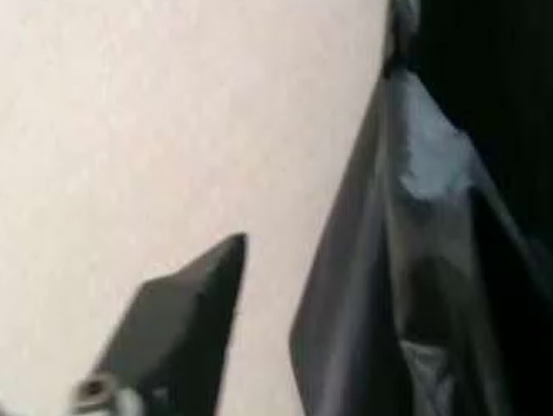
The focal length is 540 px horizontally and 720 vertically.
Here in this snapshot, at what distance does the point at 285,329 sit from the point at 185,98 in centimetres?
7.2

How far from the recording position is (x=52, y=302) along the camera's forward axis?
0.203 metres

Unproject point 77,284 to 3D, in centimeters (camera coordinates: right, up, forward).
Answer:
(-7.0, -2.1, 20.1)

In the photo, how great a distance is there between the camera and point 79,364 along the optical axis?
0.677ft

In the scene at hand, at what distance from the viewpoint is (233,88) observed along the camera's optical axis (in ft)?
0.626

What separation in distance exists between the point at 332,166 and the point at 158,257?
67 millimetres

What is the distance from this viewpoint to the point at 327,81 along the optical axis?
0.622ft

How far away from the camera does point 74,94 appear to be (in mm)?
191

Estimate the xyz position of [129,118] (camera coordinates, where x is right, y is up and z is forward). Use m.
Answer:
(-0.048, 0.022, 0.192)

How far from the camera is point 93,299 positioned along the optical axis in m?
0.202

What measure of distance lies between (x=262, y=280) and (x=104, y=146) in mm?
64

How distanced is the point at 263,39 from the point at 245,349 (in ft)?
0.277

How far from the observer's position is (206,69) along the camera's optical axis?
7.48 inches

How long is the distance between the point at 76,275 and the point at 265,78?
8.5 centimetres

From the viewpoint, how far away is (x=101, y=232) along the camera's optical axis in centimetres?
19.9

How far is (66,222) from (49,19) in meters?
0.050

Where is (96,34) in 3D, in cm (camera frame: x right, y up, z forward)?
(-5.7, 4.2, 18.8)

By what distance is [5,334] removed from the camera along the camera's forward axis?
20.4 centimetres
